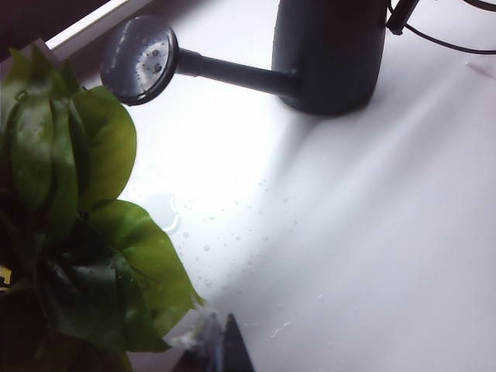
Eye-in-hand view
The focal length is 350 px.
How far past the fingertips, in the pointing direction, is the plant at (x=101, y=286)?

5.3 cm

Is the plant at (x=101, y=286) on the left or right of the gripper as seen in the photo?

Left

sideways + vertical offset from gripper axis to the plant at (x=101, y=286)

Left: 6.1 cm, then down: 3.8 cm

